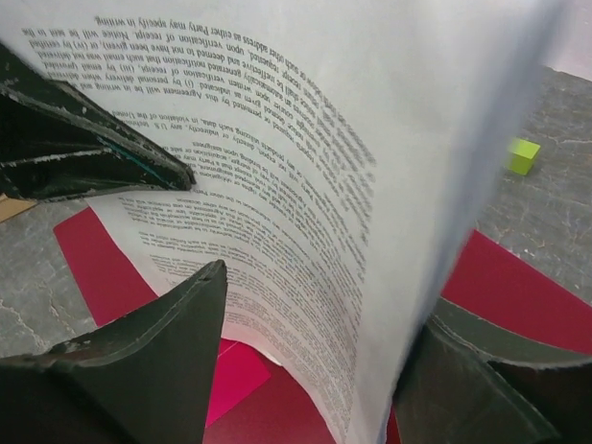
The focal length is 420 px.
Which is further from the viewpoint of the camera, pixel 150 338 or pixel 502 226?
pixel 502 226

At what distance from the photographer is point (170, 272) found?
0.244m

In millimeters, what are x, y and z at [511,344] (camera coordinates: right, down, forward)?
(39, 22, 73)

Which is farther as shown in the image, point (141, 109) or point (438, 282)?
point (141, 109)

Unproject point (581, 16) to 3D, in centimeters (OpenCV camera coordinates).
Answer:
(35.0, -25.1, 49.6)

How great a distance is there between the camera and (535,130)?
46.1 centimetres

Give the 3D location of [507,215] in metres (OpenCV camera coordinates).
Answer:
(0.201, -0.006, 0.388)

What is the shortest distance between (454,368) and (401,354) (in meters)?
0.036

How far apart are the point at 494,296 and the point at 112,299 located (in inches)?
13.16

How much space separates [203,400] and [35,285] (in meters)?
0.373

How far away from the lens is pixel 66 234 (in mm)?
447

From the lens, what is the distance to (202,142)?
17.2 cm

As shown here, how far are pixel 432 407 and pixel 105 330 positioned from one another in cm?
7.0

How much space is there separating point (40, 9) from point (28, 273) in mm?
353

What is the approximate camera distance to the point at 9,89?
0.509ft

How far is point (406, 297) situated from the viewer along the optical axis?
0.333ft

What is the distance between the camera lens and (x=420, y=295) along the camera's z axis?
0.332ft

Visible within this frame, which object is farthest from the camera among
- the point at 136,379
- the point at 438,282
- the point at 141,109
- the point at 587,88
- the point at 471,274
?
the point at 587,88

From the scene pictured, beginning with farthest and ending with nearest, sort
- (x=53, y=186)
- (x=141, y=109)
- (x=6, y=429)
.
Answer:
(x=53, y=186), (x=141, y=109), (x=6, y=429)

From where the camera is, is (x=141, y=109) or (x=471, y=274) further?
(x=471, y=274)

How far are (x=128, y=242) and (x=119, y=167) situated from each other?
0.208ft

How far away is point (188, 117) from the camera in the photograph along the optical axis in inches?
6.50

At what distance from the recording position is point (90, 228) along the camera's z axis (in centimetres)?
44.8
